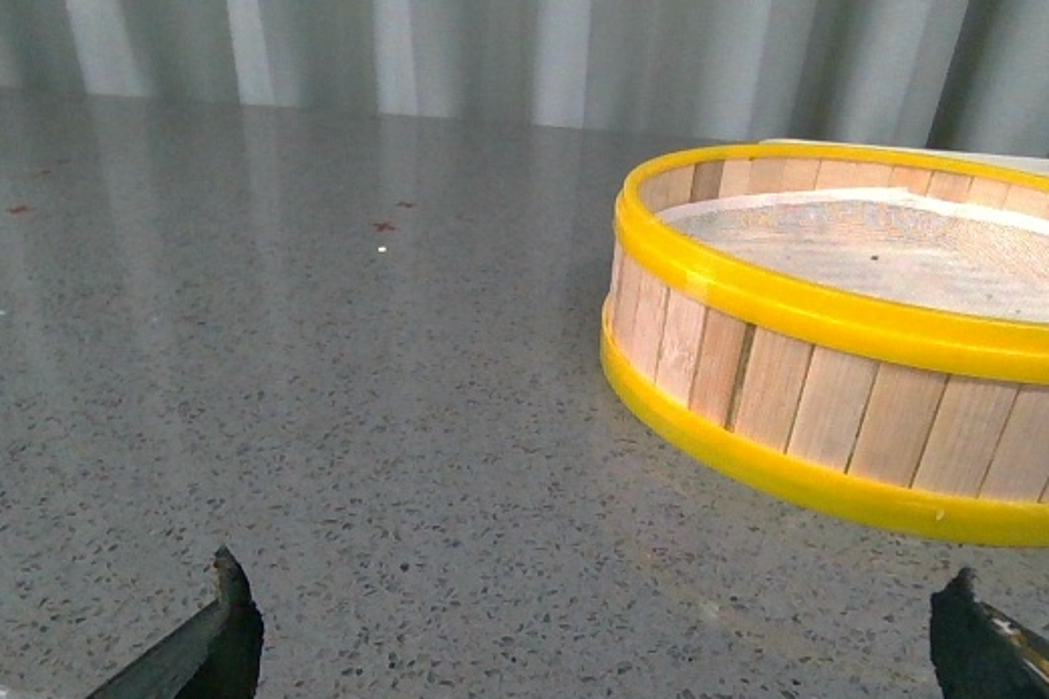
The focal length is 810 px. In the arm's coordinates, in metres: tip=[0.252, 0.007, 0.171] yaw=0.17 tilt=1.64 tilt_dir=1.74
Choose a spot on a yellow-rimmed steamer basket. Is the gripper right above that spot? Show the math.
Yellow-rimmed steamer basket: at (886, 389)
Spot straight below the gripper: below the image
Offset right in the image ≈ 0.092 m
Offset up in the image ≈ 0.119 m
Image right, in the arm's axes = (cos(yaw), sin(yaw)) = (cos(0.17), sin(0.17)) = (0.986, 0.169)
Image up, in the arm's axes = (-sin(yaw), cos(yaw)) = (-0.169, 0.986)
Move = offset right * image right + offset up * image up = 0.092 * (0.986, 0.169) + 0.119 * (-0.169, 0.986) = (0.071, 0.133) m
Goal = tip + move = (0.252, 0.007) + (0.071, 0.133) = (0.323, 0.140) m
Distance to move = sqrt(0.071^2 + 0.133^2) = 0.151 m
Lined up (within 0.02 m)? 0.151 >= 0.02, so no
